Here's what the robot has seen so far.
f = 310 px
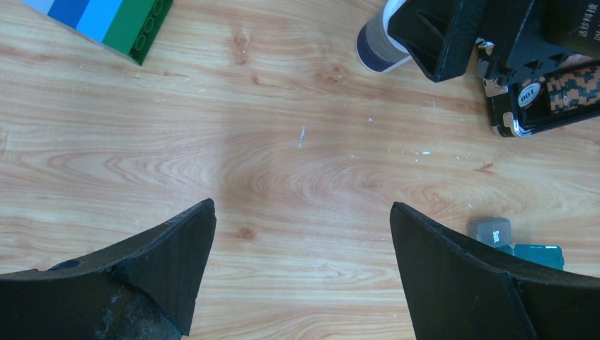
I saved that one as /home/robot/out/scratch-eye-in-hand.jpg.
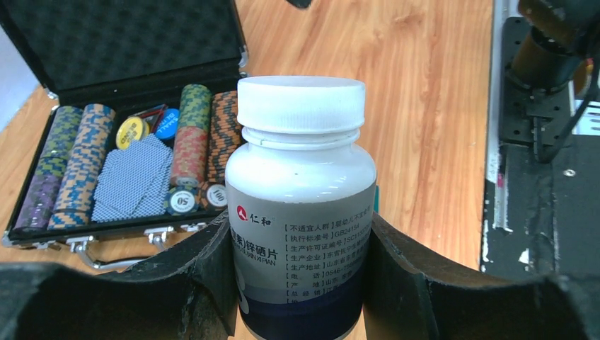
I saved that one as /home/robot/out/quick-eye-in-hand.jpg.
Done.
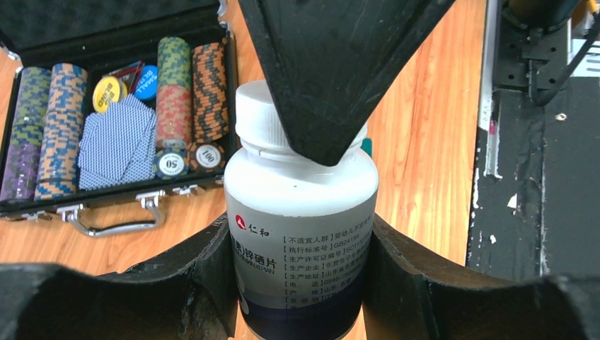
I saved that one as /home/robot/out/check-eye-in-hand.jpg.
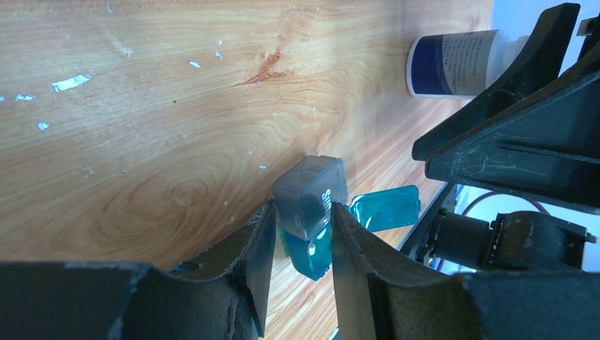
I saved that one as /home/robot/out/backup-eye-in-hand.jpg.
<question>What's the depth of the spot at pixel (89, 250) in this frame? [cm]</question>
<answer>It's about 9.3 centimetres away.</answer>
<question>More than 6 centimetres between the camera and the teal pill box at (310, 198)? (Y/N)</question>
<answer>Y</answer>
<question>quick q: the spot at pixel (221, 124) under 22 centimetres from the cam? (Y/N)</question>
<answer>Y</answer>
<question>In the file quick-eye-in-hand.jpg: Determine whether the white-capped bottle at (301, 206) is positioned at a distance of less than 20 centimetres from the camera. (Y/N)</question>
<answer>Y</answer>
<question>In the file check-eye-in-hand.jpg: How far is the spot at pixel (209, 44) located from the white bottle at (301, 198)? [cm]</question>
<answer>They're about 36.0 centimetres apart.</answer>
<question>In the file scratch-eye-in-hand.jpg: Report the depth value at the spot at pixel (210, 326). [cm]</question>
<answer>It's roughly 28.2 centimetres from the lens.</answer>
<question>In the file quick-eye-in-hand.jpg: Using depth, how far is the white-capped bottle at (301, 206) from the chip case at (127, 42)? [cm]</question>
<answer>I get 44.2 centimetres.</answer>
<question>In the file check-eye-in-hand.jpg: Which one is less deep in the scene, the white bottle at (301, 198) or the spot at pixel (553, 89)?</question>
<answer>The white bottle at (301, 198).</answer>
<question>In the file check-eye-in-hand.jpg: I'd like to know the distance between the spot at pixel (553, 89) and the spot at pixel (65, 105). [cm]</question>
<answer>About 55.3 centimetres apart.</answer>
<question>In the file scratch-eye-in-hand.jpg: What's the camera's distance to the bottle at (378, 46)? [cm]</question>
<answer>Depth: 25.4 centimetres.</answer>
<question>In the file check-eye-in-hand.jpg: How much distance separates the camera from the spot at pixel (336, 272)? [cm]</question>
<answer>Close to 9.3 centimetres.</answer>
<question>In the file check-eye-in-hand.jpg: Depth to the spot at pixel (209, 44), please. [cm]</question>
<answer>Roughly 37.6 centimetres.</answer>
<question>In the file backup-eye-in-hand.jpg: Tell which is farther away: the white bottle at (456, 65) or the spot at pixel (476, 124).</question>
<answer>My answer is the white bottle at (456, 65).</answer>
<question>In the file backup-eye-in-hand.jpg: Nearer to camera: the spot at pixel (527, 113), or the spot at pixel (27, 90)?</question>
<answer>the spot at pixel (27, 90)</answer>
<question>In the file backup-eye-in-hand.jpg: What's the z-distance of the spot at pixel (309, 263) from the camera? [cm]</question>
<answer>Close to 15.2 centimetres.</answer>
